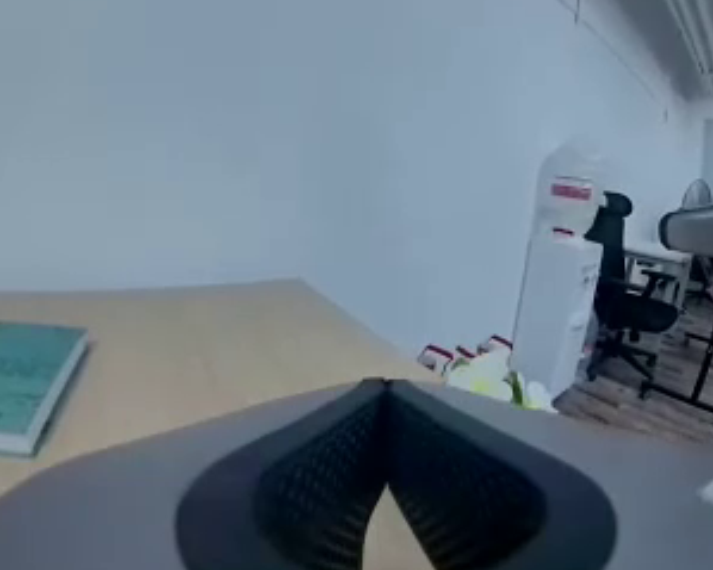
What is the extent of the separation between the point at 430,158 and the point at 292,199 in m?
0.52

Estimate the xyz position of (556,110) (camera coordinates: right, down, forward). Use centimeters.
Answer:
(100.8, -84.5, 149.8)

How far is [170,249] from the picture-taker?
801 millimetres

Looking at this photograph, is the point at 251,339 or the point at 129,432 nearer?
the point at 129,432

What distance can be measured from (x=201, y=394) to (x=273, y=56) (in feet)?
2.55

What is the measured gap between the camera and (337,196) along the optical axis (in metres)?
1.00

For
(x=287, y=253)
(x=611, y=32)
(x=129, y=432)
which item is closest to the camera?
(x=129, y=432)

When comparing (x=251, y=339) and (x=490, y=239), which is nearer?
(x=251, y=339)

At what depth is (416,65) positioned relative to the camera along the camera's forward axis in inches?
39.20

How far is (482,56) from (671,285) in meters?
2.03

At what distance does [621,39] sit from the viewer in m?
1.76

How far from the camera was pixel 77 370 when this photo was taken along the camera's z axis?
1.446 ft

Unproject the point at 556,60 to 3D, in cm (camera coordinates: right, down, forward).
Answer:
(99.9, -108.3, 139.9)

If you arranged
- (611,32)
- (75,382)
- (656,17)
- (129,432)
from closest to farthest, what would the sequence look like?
(129,432) → (75,382) → (611,32) → (656,17)

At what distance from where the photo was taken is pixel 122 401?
16.02 inches

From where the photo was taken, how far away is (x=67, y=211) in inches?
25.74

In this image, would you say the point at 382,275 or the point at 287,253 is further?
the point at 382,275

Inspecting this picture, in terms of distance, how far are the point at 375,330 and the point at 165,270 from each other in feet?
2.27

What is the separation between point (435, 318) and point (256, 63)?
3.535ft

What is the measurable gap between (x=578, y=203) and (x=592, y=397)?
3.498ft

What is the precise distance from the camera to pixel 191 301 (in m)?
0.74

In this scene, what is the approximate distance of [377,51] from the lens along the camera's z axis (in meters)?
0.91

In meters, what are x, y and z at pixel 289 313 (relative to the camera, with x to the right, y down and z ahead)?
(-0.138, 0.061, 0.750)
